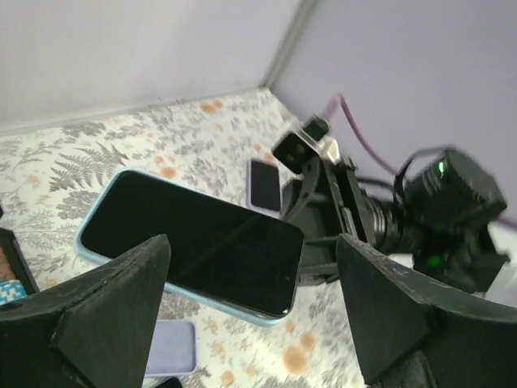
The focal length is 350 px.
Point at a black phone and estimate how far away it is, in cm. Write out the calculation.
Position in the image: (235, 246)
Edge pixels: (95, 208), (295, 279)
Apparent size = √((295 − 95)² + (279 − 208)²) = 212 px
Physical size ≈ 14.3 cm
Depth = focal length × physical size / apparent size = 350 × 14.3 / 212 = 23.6 cm
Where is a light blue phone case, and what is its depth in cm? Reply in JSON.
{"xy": [262, 321], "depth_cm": 22.3}
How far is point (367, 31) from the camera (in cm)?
81.3
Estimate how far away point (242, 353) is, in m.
0.527
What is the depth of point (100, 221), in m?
0.227
